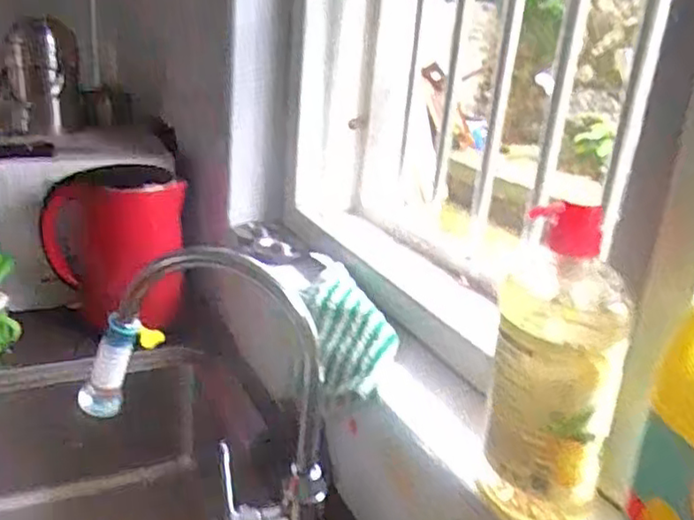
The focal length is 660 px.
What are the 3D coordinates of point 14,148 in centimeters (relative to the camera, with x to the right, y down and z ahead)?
(-58.1, -19.5, 112.7)

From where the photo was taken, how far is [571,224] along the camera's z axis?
1.516ft

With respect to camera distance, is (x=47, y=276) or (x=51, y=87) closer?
(x=47, y=276)

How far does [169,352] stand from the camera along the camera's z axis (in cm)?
102.1

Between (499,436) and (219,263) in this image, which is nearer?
(499,436)

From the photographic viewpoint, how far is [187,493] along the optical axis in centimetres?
102.3

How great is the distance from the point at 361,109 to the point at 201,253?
2.181 ft

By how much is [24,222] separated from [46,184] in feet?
0.256

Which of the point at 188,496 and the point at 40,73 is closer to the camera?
the point at 188,496

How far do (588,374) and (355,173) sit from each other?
0.805 metres

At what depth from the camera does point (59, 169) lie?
1.084 meters

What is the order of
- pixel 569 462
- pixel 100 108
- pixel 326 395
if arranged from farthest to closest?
pixel 100 108, pixel 326 395, pixel 569 462

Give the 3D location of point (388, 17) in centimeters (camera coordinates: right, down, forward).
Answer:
(7.1, -41.9, 113.4)

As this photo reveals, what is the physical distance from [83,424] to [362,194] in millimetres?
613

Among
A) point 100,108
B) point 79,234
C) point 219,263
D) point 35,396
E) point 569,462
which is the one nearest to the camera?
point 569,462

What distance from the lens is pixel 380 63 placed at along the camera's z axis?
1171 mm

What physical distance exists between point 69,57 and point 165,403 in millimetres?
704

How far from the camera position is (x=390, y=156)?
3.945ft

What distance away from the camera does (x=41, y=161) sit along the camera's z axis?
1.084m

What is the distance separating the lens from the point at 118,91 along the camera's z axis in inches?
56.45

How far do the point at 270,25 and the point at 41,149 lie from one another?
456 mm

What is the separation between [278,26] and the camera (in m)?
1.185

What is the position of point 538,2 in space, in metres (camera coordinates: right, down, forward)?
(0.233, -0.314, 0.806)
